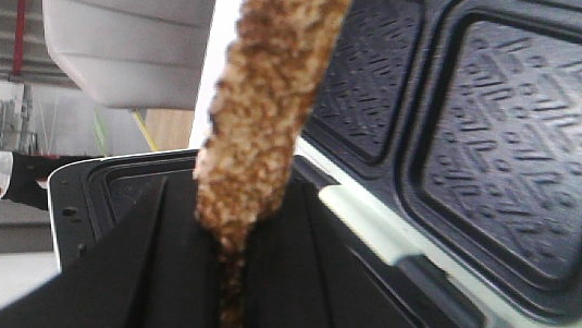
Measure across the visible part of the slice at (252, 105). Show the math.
Real size ≈ 1.6 cm
Edges: (213, 94), (305, 121)
Apparent size = √((305 − 213)² + (121 − 94)²) = 96 px
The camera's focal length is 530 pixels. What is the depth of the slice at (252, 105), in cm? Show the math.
Depth = focal length × real size ÷ apparent size = 530 × 1.6 ÷ 96 = 8.8 cm
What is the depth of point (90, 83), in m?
1.393
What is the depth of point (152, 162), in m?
0.407
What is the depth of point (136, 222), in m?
0.091
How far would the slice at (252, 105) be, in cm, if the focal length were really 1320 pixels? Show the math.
Depth = focal length × real size ÷ apparent size = 1320 × 1.6 ÷ 96 = 22.0 cm
